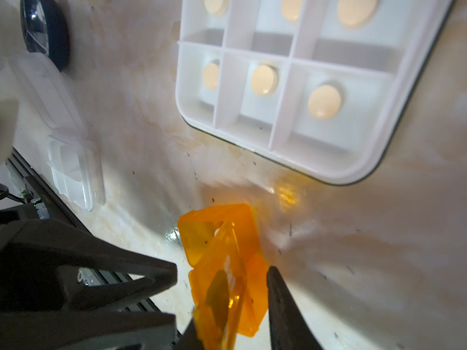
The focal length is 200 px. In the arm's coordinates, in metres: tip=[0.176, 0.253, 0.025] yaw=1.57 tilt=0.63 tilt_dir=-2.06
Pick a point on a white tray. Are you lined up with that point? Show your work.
White tray: at (369, 60)
Spot straight below the gripper: (249, 282)
Offset right in the image ≈ 0.040 m
Offset up in the image ≈ 0.089 m
Image right, in the arm's axes = (cos(yaw), sin(yaw)) = (cos(1.57), sin(1.57)) = (0.001, 1.000)
Image up, in the arm's axes = (-sin(yaw), cos(yaw)) = (-1.000, 0.001)
Move = offset right × image right + offset up × image up = 0.040 × (0.001, 1.000) + 0.089 × (-1.000, 0.001) = (-0.089, 0.040) m
New position = tip + move = (0.176, 0.253) + (-0.089, 0.040) = (0.087, 0.293) m
Length of the move = √((-0.089)² + 0.040²) = 0.098 m
Lined up (within 0.02 m)? 0.098 ≥ 0.02, so no
